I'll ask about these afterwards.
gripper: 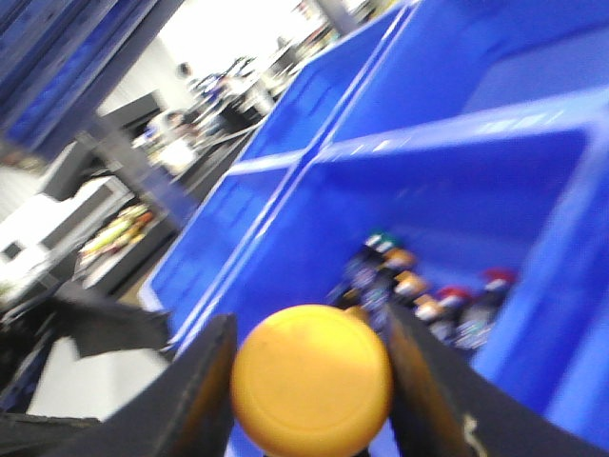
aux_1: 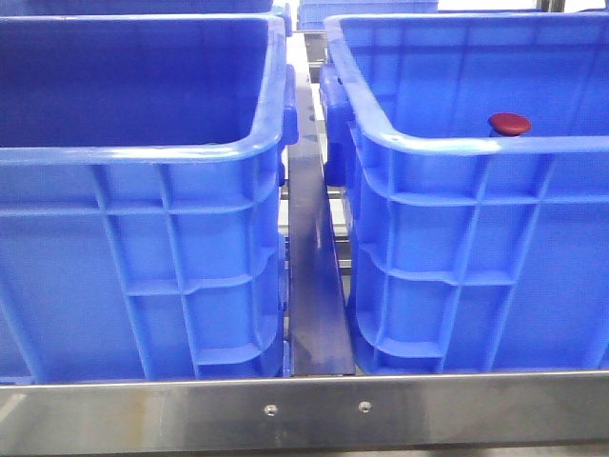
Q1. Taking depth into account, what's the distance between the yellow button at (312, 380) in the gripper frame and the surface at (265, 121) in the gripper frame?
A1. Somewhere around 99.3 centimeters.

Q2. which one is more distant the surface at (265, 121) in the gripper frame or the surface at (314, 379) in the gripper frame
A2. It would be the surface at (265, 121) in the gripper frame.

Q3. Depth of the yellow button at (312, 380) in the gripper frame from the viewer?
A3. That's 11.0 centimeters.

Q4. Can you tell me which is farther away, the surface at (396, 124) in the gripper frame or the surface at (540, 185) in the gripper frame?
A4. The surface at (396, 124) in the gripper frame is farther.

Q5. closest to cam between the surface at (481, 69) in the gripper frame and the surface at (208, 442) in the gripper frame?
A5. Closer: the surface at (208, 442) in the gripper frame

